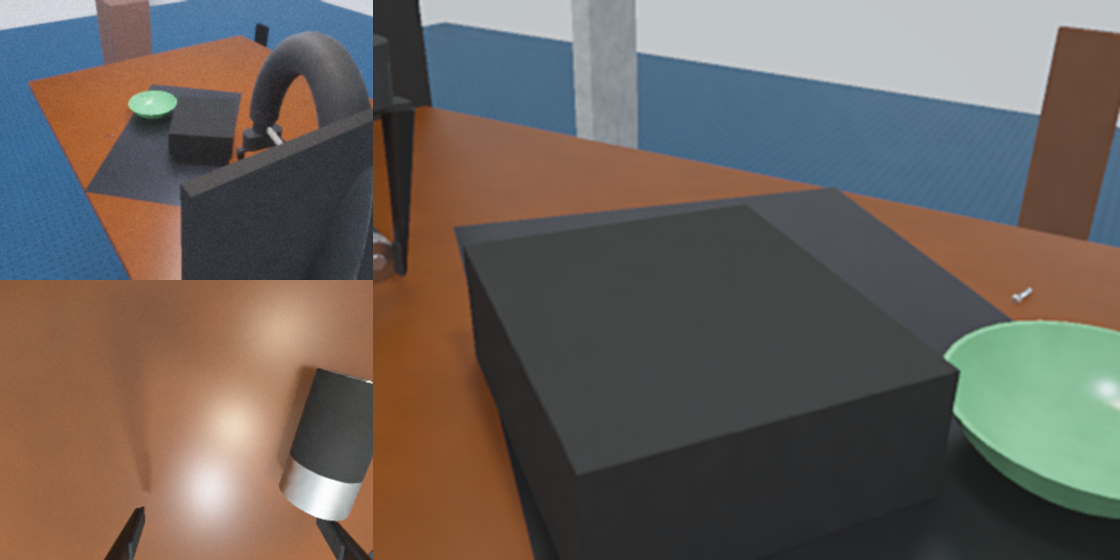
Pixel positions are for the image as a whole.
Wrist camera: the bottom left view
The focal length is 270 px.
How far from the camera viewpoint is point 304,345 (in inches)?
4.87

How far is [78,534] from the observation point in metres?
0.175

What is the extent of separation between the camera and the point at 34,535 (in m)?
0.179

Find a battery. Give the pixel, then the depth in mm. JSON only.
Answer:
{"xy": [336, 442], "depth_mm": 105}

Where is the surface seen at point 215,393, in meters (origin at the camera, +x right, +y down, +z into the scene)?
(0.015, -0.014, 0.137)

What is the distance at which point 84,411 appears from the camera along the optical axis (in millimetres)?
149

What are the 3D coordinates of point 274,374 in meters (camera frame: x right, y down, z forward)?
(0.045, -0.023, 0.130)

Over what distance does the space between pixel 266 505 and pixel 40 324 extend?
15.5 cm

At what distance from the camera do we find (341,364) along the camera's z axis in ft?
0.408

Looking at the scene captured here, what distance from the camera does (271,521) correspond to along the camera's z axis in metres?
0.157

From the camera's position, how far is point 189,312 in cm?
12.6

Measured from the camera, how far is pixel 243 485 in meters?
0.152
